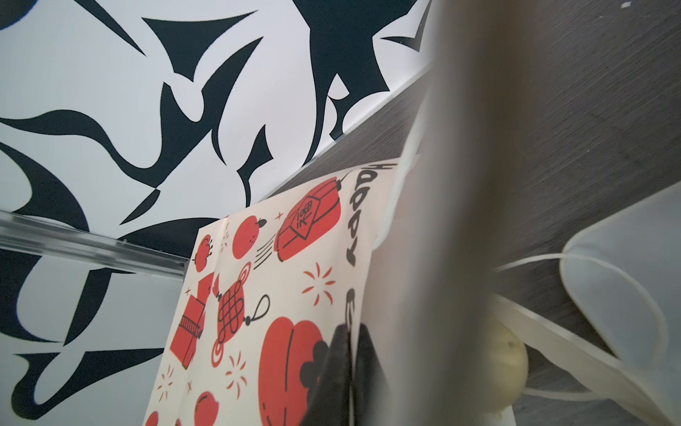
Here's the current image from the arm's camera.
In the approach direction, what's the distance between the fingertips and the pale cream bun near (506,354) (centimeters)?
3.9
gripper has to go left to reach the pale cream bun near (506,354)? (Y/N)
N
